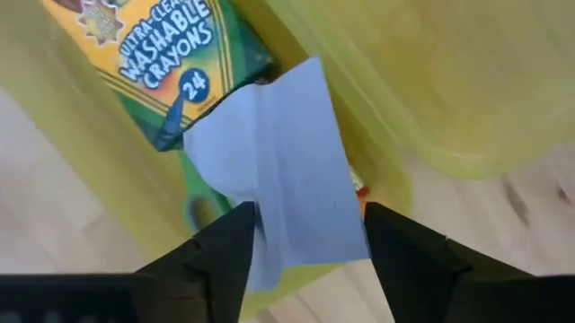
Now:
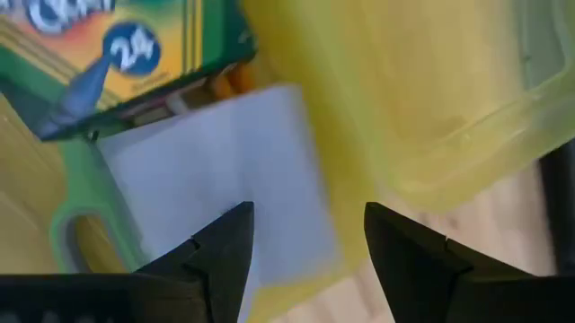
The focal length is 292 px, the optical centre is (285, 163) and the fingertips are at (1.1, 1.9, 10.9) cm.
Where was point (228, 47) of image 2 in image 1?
[248, 66]
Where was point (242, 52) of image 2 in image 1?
[259, 67]
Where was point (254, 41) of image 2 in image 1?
[267, 57]
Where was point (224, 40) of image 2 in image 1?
[245, 63]
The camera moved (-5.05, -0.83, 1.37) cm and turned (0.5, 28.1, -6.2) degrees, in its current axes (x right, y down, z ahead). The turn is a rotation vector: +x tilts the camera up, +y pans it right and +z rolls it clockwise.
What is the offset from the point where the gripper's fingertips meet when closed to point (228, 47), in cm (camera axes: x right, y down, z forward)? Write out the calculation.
In image 1: (248, 66)
Lens distortion: small
Without the rotation = (248, 66) rotated by (-0.5, -28.1, 6.2) degrees = (93, 37)
Disparity in x = 93 - 228 = -135 px
Pixels from centre = 93 - 285 = -192 px
Depth = (focal length * move right - pixels from centre * move ahead) / disparity = (292 * (-5.05) - (-192) * 1.37) / (-135) = (-1474.6 - (-263.04)) / (-135) = -1211.56 / (-135) = 9.0 cm
Right of the camera = (x - centre x) * depth / focal length = (228 - 285) * 9.0 / 292 = -1.8 cm
Down from the camera = (y - centre y) * depth / focal length = (47 - 163) * 9.0 / 292 = -3.6 cm
From the fingertips = (right, down, depth) - fingertips = (-1.8, -3.6, 9.0) - (1.1, 1.9, 10.9) = (-2.9, -5.5, -1.9) cm
Would the fingertips close on that exact spot? no
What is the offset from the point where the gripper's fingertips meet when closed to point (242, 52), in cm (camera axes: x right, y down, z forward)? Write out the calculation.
In image 1: (259, 67)
Lens distortion: small
Without the rotation = (259, 67) rotated by (-0.5, -28.1, 6.2) degrees = (108, 42)
Disparity in x = 108 - 242 = -134 px
Pixels from centre = 108 - 285 = -177 px
Depth = (focal length * move right - pixels from centre * move ahead) / disparity = (292 * (-5.05) - (-177) * 1.37) / (-134) = (-1474.6 - (-242.49)) / (-134) = -1232.11 / (-134) = 9.2 cm
Right of the camera = (x - centre x) * depth / focal length = (242 - 285) * 9.2 / 292 = -1.4 cm
Down from the camera = (y - centre y) * depth / focal length = (52 - 163) * 9.2 / 292 = -3.5 cm
From the fingertips = (right, down, depth) - fingertips = (-1.4, -3.5, 9.2) - (1.1, 1.9, 10.9) = (-2.5, -5.4, -1.7) cm
Would the fingertips close on that exact spot? no
